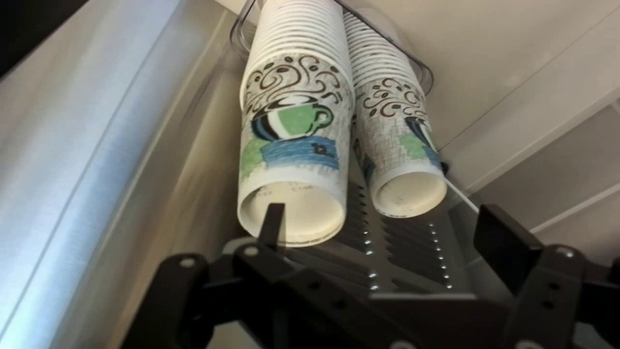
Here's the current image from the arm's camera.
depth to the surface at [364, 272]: 317 mm
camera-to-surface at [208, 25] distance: 417 mm
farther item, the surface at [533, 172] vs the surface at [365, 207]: the surface at [533, 172]
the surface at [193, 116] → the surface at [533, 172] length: 424 mm
